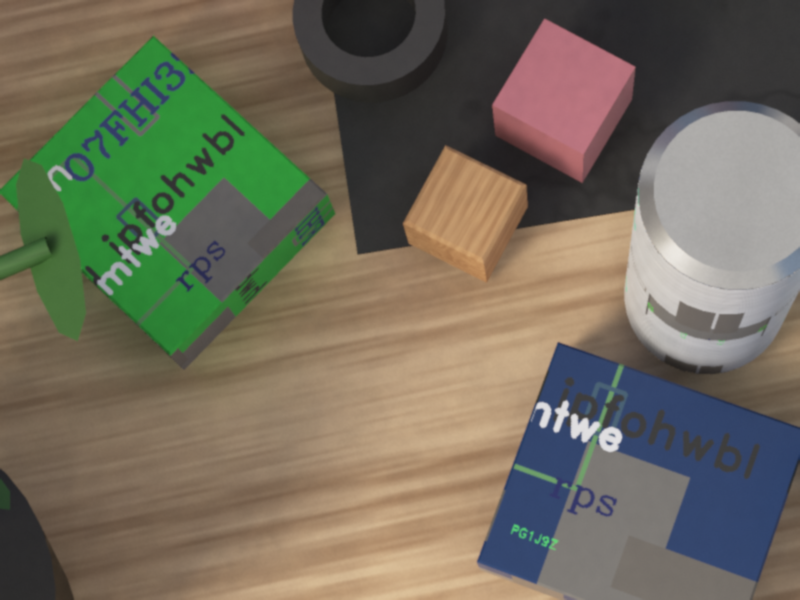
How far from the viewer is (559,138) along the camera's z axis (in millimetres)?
672

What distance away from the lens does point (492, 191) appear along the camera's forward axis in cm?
67.4

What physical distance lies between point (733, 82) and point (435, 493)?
172mm

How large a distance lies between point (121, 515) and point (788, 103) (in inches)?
10.35

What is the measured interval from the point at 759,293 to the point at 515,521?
127 mm

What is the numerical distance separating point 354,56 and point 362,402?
0.380 feet

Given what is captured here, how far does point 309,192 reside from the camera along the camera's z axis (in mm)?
683

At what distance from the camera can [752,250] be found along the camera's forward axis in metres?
0.558

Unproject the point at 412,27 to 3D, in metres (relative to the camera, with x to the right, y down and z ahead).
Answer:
(0.004, -0.091, 0.699)

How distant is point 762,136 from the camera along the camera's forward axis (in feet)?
1.853

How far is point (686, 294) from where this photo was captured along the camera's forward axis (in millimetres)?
582

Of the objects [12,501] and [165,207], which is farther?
[165,207]

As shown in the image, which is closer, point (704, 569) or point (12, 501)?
point (12, 501)

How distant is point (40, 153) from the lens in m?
0.693

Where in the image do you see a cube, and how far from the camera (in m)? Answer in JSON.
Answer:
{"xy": [466, 213], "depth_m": 0.673}

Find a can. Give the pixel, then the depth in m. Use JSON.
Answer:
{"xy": [716, 237], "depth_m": 0.560}

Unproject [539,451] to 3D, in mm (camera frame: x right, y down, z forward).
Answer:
(44, 48, 657)

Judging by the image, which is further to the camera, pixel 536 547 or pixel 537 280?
pixel 537 280

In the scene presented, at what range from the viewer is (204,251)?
0.681m
